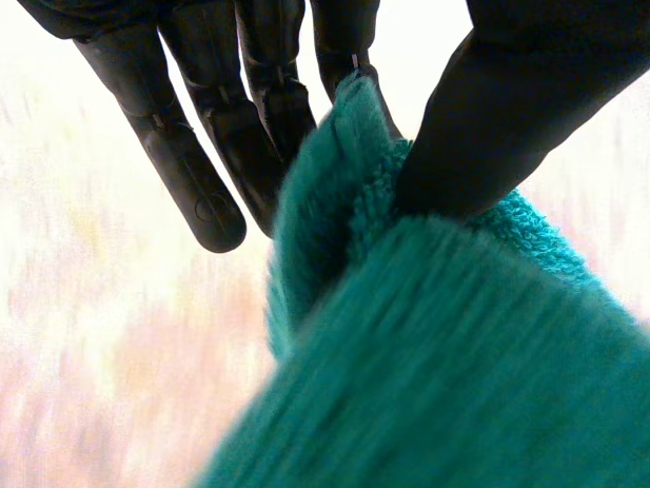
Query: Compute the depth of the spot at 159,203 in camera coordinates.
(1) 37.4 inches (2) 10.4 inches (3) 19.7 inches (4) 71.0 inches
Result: (3)
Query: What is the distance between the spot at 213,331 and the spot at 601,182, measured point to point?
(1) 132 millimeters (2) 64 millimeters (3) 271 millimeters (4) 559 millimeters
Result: (4)
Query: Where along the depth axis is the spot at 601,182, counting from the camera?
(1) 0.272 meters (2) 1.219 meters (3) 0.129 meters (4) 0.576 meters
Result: (4)
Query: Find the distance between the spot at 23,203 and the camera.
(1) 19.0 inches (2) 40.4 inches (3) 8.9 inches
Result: (1)
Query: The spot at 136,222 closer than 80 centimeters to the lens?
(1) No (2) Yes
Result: (2)
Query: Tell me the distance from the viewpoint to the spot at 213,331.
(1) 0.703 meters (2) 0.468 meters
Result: (2)
